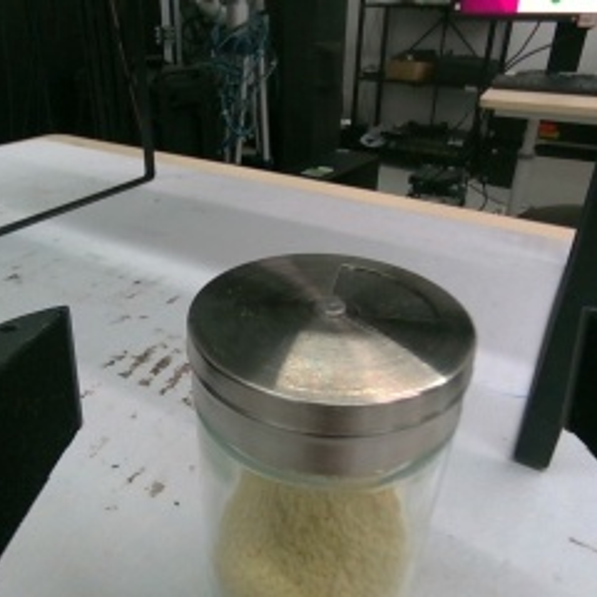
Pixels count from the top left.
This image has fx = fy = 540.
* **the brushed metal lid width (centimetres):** 4
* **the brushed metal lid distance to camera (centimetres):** 9
